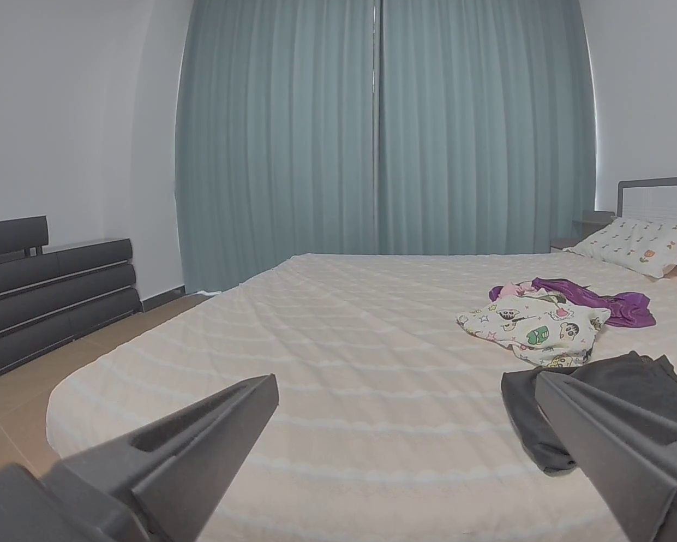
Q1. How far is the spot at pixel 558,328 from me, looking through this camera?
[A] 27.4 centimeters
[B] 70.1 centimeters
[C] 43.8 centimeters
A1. [C]

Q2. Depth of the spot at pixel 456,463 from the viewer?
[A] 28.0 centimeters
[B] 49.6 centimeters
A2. [A]

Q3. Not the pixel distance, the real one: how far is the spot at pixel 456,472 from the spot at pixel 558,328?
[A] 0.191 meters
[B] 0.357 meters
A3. [B]

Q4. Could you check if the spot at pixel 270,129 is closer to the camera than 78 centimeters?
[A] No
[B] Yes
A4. [A]

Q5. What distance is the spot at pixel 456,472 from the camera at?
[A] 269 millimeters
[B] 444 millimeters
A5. [A]

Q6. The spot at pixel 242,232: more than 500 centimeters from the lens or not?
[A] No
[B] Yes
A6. [A]

